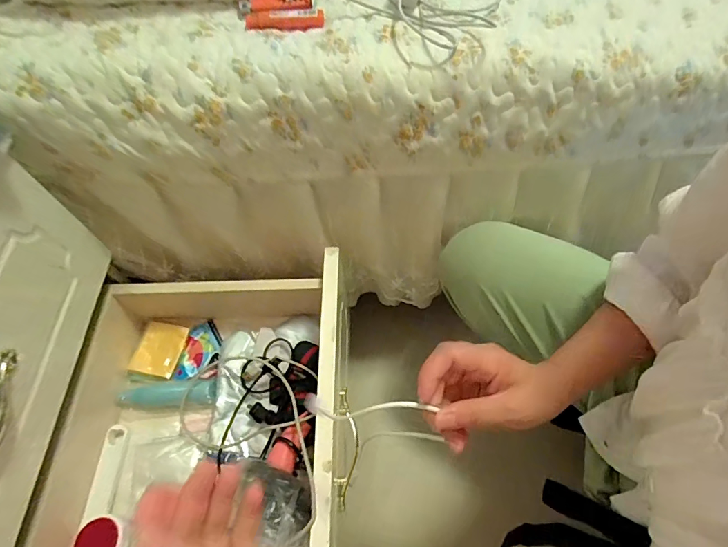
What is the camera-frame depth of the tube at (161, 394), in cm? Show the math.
Edges: (117, 399), (216, 392)
Physical size parallel to the image plane ≈ 13.2 cm
Size in the image = √((216 − 117)² + (399 − 392)²) = 99 px
Focal length ≈ 410 px
Distance = focal length × physical size / size in the image = 410 × 13.2 / 99 = 54.7 cm
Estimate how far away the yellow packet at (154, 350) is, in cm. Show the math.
Edges: (170, 323), (147, 377)
Physical size parallel to the image plane ≈ 8.4 cm
Size in the image = √((170 − 147)² + (377 − 323)²) = 59 px
Distance = focal length × physical size / size in the image = 410 × 8.4 / 59 = 58.4 cm
